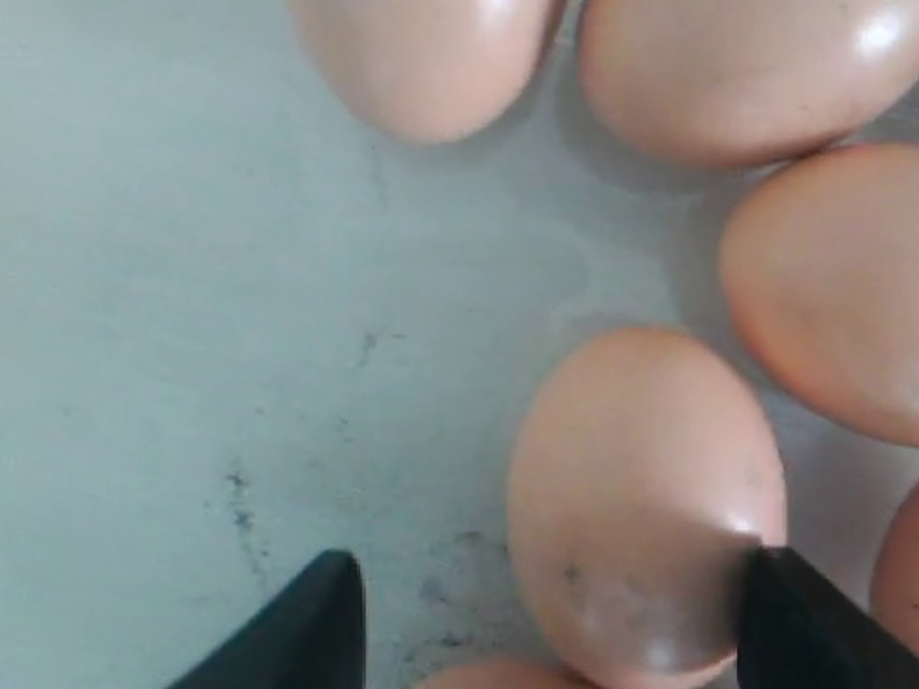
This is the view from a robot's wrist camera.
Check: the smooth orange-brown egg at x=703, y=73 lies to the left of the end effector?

no

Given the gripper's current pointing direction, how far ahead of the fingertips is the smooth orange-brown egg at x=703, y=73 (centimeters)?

Around 2.7 cm to go.

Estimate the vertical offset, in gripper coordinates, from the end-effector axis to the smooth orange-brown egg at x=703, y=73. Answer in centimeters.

It's 6.8 cm up in the gripper's frame.

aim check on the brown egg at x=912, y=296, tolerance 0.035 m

no

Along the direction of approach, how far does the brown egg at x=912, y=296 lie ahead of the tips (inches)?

Around 0.7 in forward.

